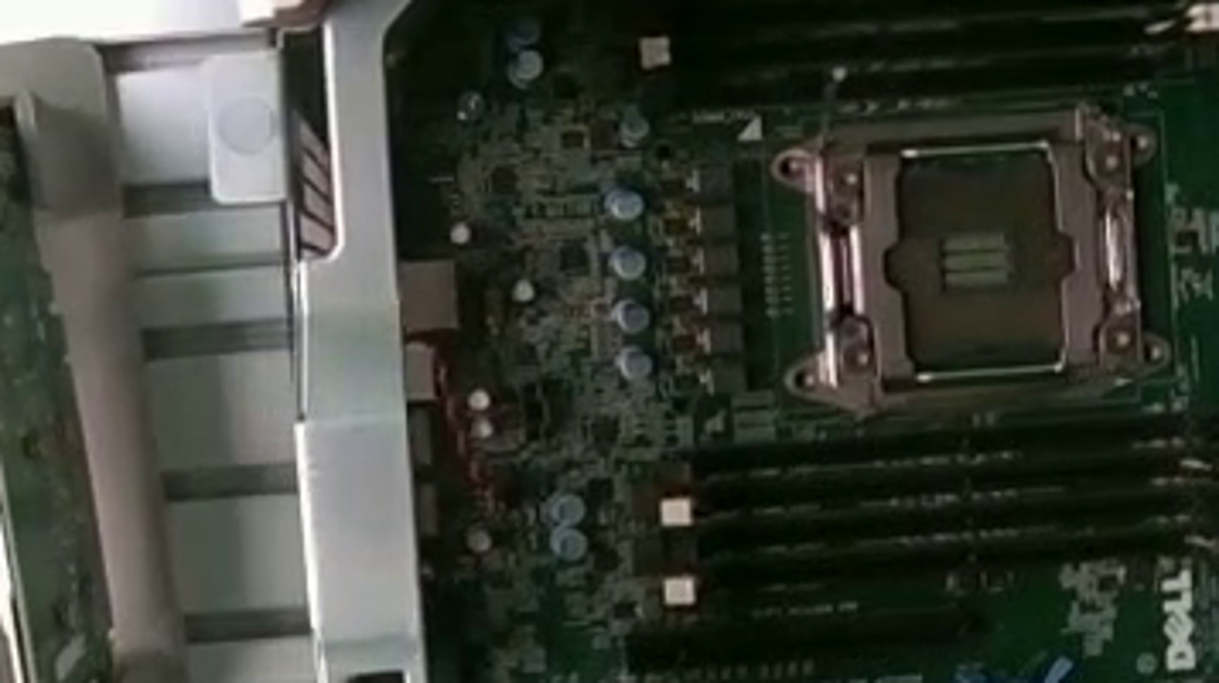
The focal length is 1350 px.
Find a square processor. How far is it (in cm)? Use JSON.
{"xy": [974, 240], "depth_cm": 35.1}
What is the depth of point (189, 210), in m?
0.370
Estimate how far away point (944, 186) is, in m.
0.351
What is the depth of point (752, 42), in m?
0.351
